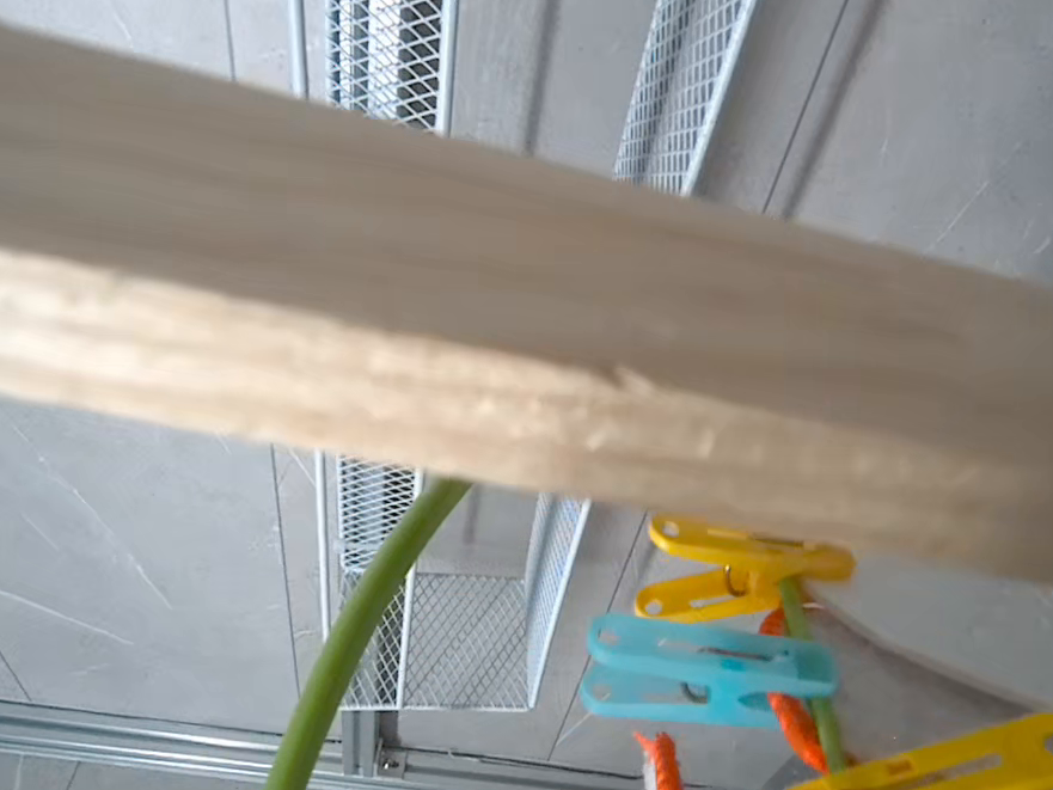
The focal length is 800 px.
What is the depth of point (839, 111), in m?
0.365
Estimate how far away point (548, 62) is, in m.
0.353
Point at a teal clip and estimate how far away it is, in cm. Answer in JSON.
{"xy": [681, 673], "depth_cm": 17.3}
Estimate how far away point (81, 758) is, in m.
0.782
